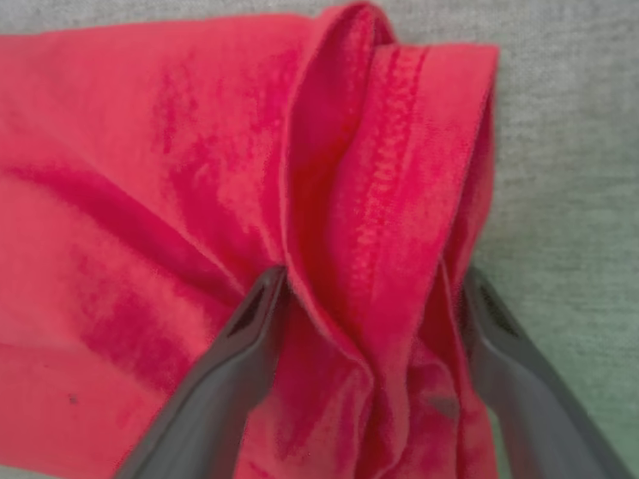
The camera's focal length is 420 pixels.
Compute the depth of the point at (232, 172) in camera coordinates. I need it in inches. 4.1
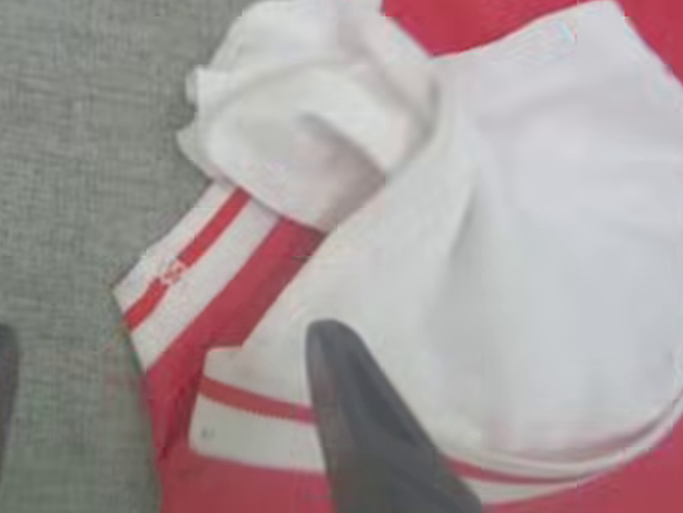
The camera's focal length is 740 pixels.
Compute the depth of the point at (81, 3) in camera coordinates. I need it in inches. 5.6
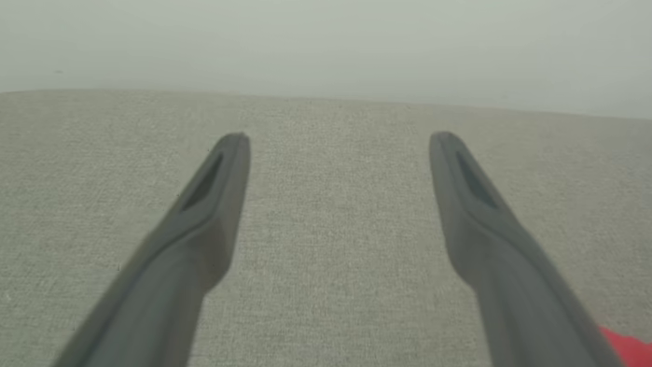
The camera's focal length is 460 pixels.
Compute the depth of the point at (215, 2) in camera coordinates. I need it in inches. 22.7
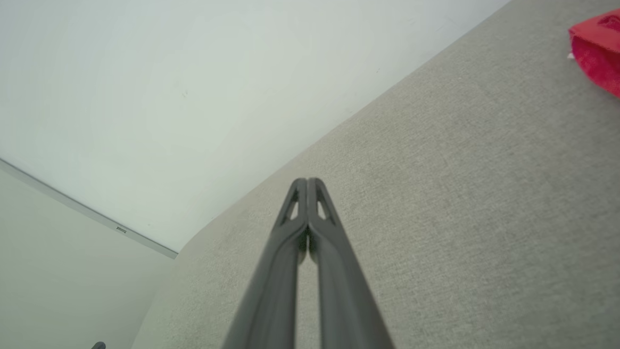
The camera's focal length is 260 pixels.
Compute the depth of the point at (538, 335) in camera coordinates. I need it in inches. 5.5
